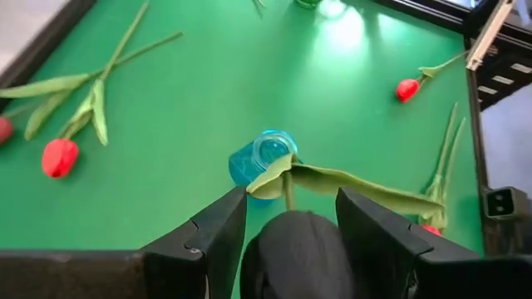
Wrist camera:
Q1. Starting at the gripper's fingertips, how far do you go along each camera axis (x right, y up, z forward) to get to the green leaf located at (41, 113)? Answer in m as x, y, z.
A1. (-0.312, 0.071, 0.245)

